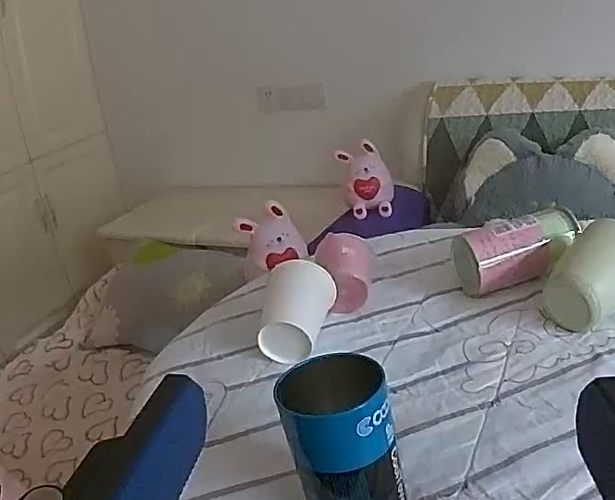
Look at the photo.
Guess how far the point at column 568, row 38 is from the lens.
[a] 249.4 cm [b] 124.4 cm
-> b
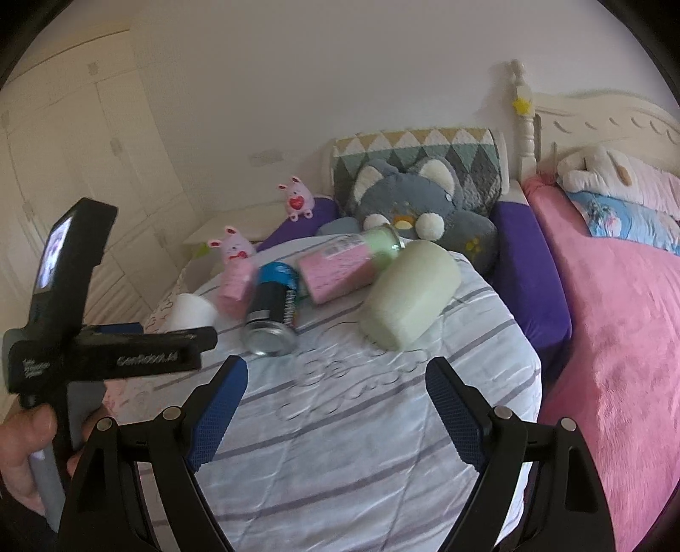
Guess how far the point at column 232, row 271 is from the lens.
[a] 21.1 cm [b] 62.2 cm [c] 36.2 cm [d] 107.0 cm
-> c
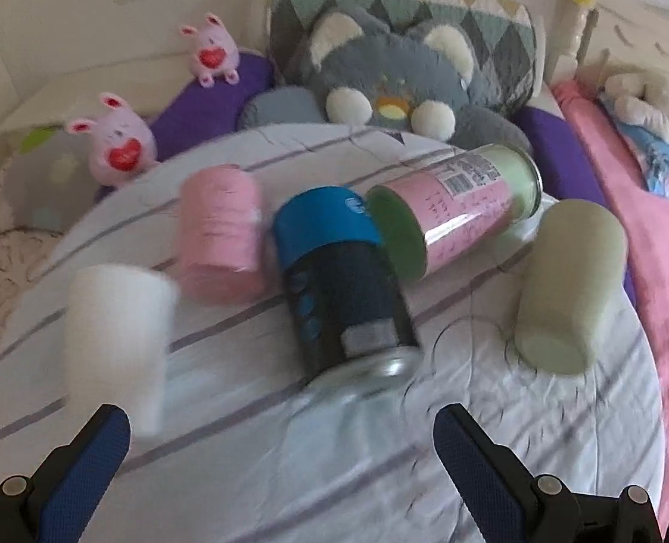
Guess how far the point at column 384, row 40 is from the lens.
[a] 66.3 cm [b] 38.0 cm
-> a
